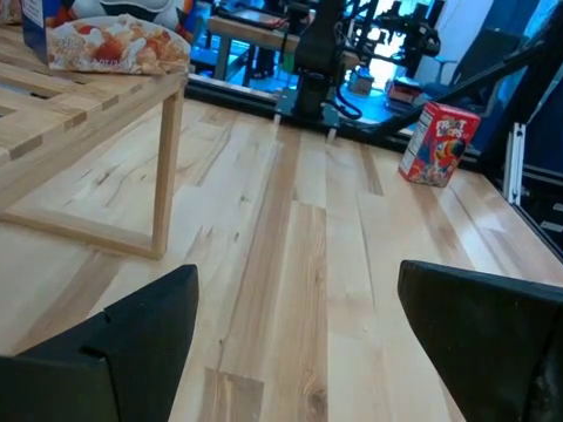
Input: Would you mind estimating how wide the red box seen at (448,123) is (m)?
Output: ~0.082 m.
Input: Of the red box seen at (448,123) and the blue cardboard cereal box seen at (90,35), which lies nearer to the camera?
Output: The blue cardboard cereal box.
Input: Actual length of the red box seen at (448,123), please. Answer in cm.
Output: ~12.6 cm.
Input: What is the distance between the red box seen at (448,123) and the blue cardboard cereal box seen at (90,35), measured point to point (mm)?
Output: ~551 mm.
